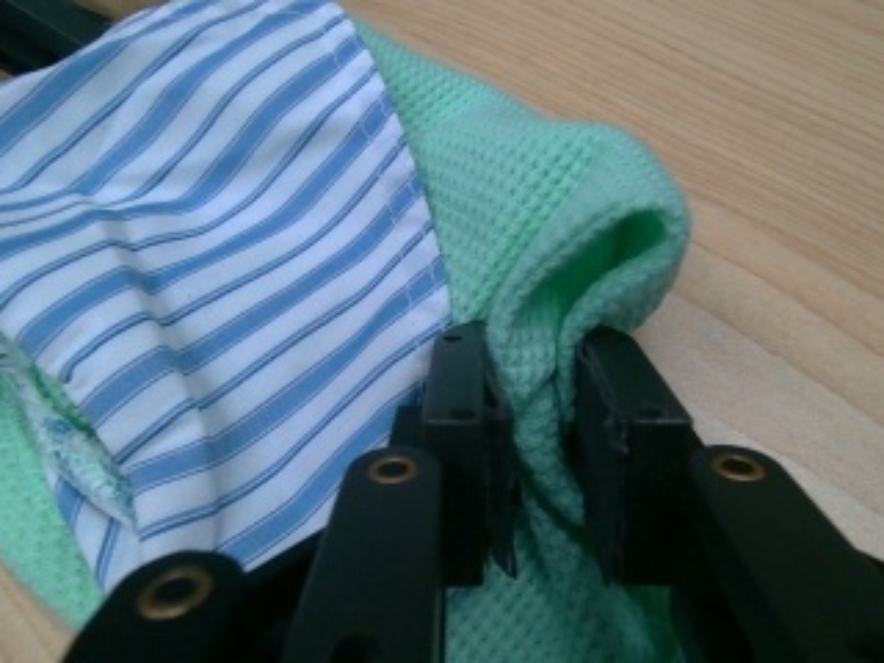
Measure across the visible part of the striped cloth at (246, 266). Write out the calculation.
Actual span ≈ 7.4 cm
Edge pixels: (11, 375), (418, 188)
Apparent span = sqrt((418 - 11)^2 + (375 - 188)^2) = 448 px
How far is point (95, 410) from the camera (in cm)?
8.9
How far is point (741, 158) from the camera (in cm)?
14.1
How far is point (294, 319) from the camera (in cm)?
10.3
